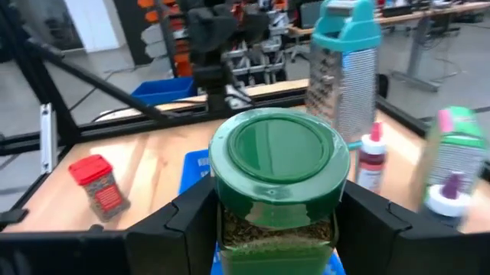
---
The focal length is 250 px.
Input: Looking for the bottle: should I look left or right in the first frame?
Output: right
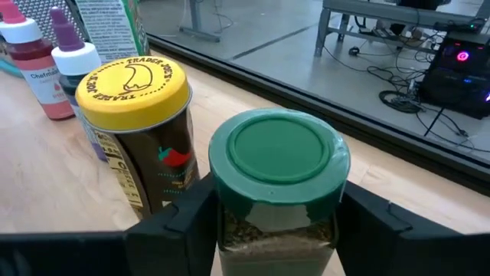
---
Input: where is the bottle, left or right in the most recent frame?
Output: left
